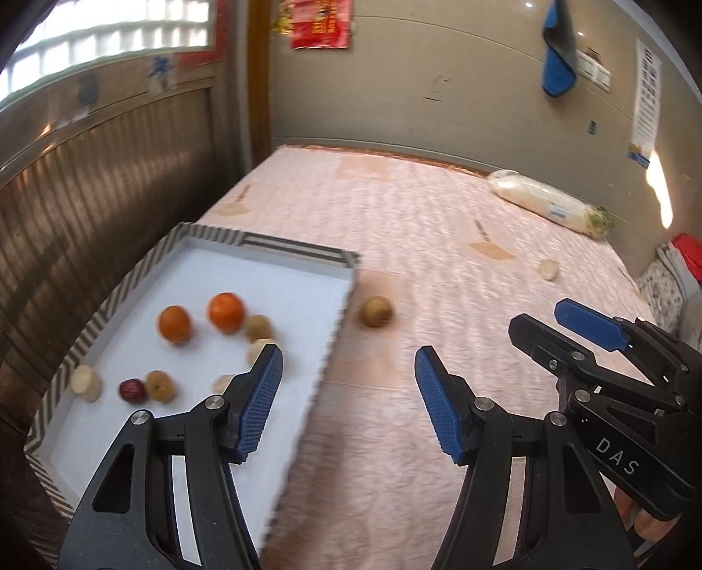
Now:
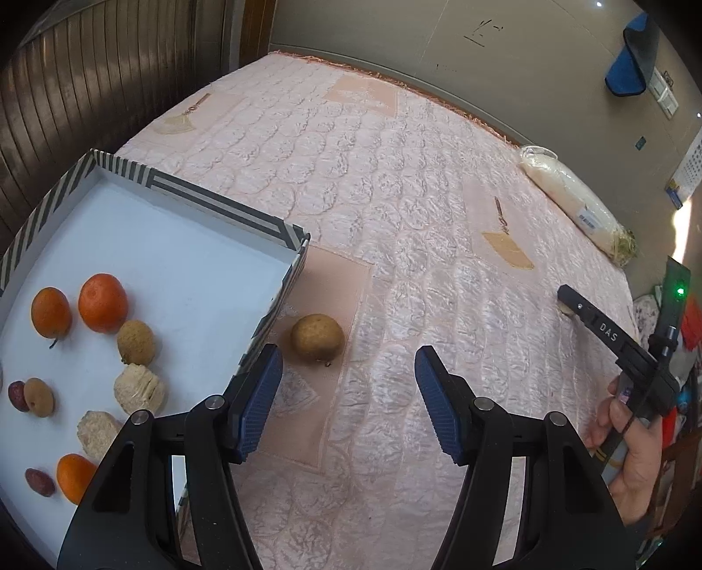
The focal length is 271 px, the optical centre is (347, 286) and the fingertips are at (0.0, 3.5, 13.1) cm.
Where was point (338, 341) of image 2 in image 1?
[389, 307]
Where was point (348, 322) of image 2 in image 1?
[393, 302]
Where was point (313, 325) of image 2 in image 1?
[372, 301]
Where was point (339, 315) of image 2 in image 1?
[387, 297]
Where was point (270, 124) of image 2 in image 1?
[306, 202]
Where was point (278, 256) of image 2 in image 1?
[340, 277]
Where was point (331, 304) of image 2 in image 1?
[379, 293]
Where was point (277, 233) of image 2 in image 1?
[340, 259]
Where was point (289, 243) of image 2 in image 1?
[348, 264]
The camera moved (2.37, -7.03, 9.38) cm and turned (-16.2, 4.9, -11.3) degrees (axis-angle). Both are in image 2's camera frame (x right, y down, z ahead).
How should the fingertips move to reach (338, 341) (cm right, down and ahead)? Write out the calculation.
Match in image 1: (389, 307)
Lens distortion: small
Corrected for the turn = (389, 307) rotated by (16.2, -4.9, 11.3) degrees = (369, 236)
Parallax in y = 236 − 341 = -105 px
Pixels from centre = 236 − 286 = -50 px
Depth = (focal length × move down − pixels from centre × move ahead) / parallax = (271 × (-7.03) − (-50) × 9.38) / (-105) = (-1905.13 − (-469)) / (-105) = -1436.13 / (-105) = 13.7 cm
Right of the camera = (x − centre x) × depth / focal length = (338 − 347) × 13.7 / 271 = -0.5 cm
Down from the camera = (y − centre y) × depth / focal length = (341 − 286) × 13.7 / 271 = 2.8 cm
Offset = (right, down, depth) − fingertips = (-0.5, 2.8, 13.7) − (0.0, 3.5, 13.1) = (-0.5, -0.7, 0.6) cm
Is that point where the fingertips would close? maybe
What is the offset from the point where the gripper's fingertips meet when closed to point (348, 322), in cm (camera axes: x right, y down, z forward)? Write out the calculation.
Match in image 1: (393, 302)
Lens distortion: small
Corrected for the turn = (393, 302) rotated by (16.2, -4.9, 11.3) degrees = (374, 232)
Parallax in y = 232 − 322 = -90 px
Pixels from centre = 232 − 286 = -54 px
Depth = (focal length × move down − pixels from centre × move ahead) / parallax = (271 × (-7.03) − (-54) × 9.38) / (-90) = (-1905.13 − (-506.52)) / (-90) = -1398.61 / (-90) = 15.5 cm
Right of the camera = (x − centre x) × depth / focal length = (348 − 347) × 15.5 / 271 = 0.1 cm
Down from the camera = (y − centre y) × depth / focal length = (322 − 286) × 15.5 / 271 = 2.1 cm
Offset = (right, down, depth) − fingertips = (0.1, 2.1, 15.5) − (0.0, 3.5, 13.1) = (0.1, -1.4, 2.4) cm
Is that point where the fingertips would close? no
